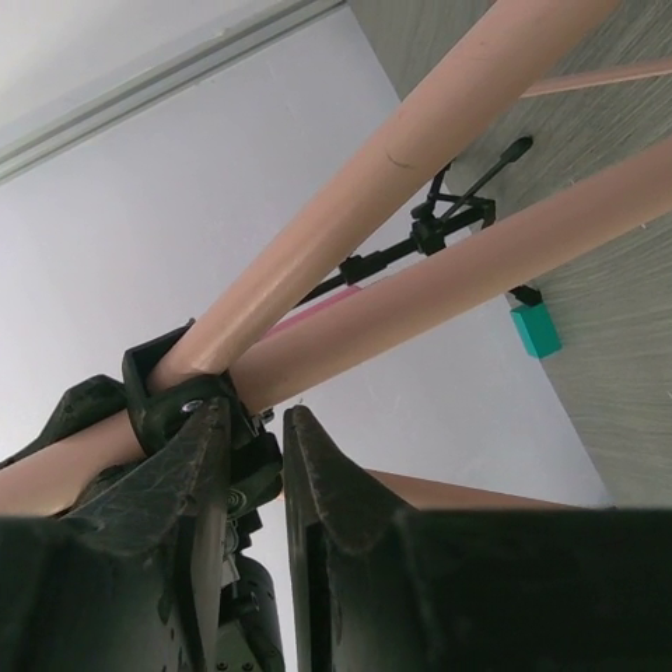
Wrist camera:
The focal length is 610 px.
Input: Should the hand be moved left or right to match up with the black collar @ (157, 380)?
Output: left
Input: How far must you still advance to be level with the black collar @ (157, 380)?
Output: around 0.3 inches
